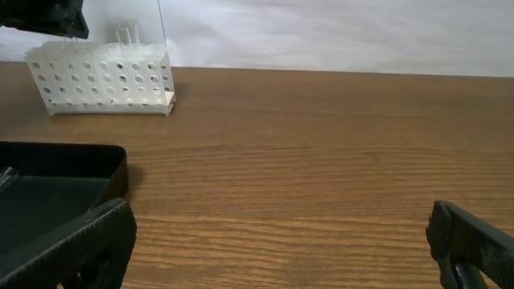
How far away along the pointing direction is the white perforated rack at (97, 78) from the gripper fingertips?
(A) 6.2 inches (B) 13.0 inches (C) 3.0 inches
B
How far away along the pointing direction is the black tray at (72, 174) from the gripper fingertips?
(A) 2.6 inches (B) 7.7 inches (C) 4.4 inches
B
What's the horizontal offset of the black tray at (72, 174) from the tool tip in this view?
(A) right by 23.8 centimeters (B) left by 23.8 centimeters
B
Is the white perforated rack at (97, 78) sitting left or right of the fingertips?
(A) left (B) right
A
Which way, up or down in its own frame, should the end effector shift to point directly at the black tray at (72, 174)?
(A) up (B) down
B
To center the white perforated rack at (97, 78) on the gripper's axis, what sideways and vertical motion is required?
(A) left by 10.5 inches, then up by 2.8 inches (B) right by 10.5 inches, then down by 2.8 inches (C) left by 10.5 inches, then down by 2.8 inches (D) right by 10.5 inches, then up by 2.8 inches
C
